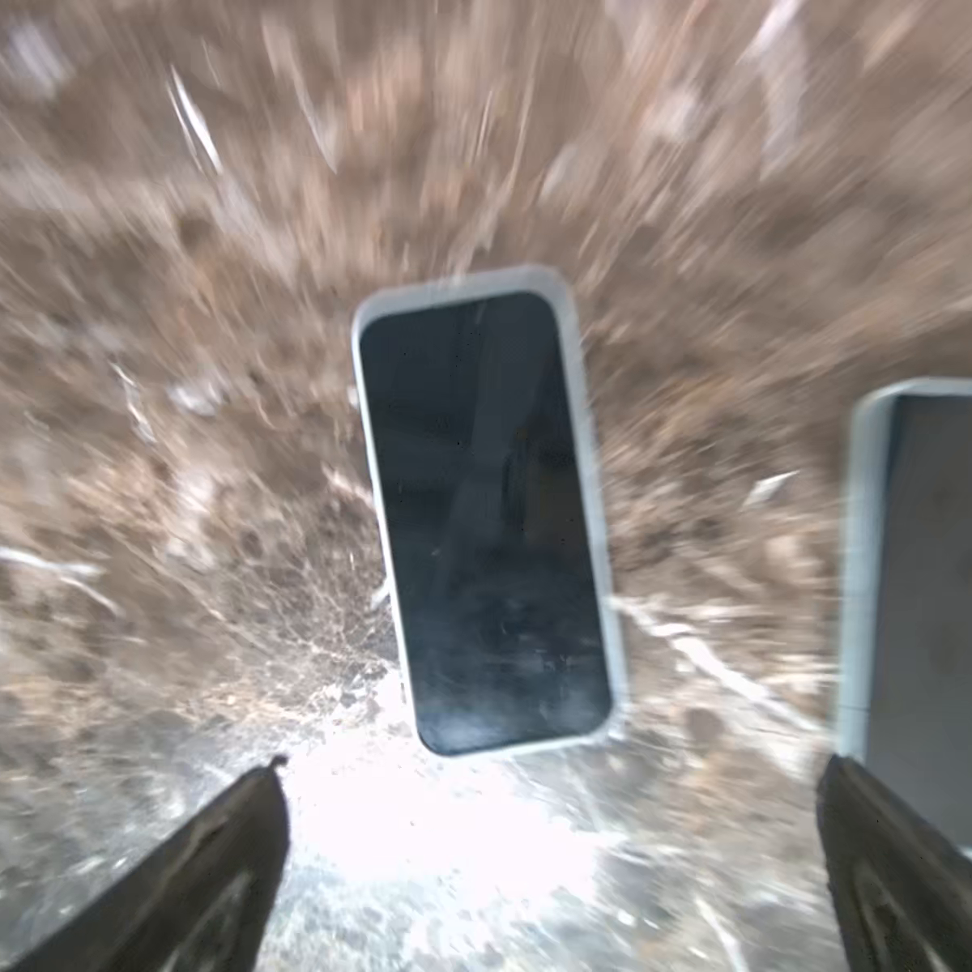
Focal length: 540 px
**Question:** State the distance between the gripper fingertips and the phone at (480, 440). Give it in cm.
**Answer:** 12.3

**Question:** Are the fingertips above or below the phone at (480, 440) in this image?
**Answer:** below

